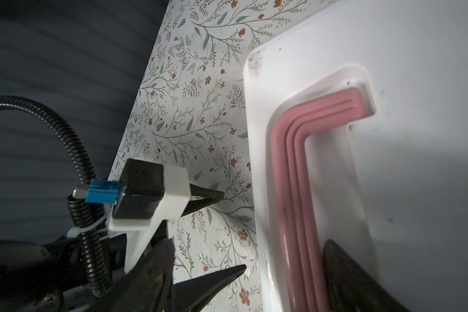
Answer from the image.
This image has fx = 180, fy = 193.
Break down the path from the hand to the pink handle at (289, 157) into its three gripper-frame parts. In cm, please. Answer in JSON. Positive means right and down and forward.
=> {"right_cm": 2.7, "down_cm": -3.3, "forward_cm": 3.3}
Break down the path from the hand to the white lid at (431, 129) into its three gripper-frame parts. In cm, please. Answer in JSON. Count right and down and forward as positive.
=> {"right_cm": 8.2, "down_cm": -5.9, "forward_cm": 1.1}
